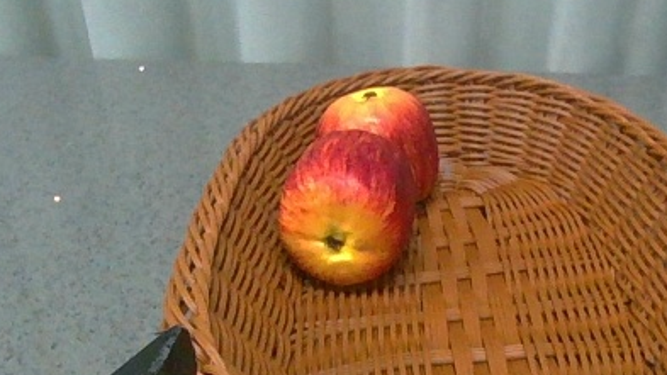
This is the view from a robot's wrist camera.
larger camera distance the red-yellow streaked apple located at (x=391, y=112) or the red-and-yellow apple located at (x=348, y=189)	the red-yellow streaked apple
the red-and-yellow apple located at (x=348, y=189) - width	6 cm
